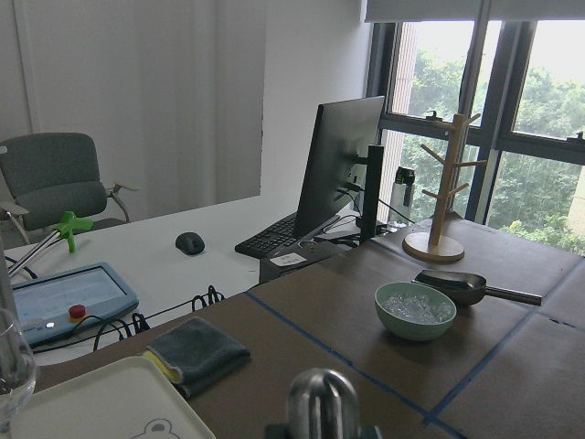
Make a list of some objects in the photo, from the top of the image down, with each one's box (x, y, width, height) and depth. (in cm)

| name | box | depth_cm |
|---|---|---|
| black computer monitor | [293, 96, 91, 141] | 108.0 |
| wooden mug tree | [403, 113, 83, 149] | 107.5 |
| gray office chair | [0, 133, 137, 110] | 204.0 |
| clear bottle | [388, 166, 27, 63] | 137.8 |
| black keyboard | [235, 213, 62, 46] | 134.1 |
| black computer mouse | [176, 232, 29, 23] | 121.0 |
| metal scoop | [412, 270, 130, 36] | 82.6 |
| green bowl | [375, 283, 81, 58] | 74.6 |
| gray towel | [147, 317, 103, 82] | 62.6 |
| beige tray | [11, 357, 204, 82] | 55.5 |

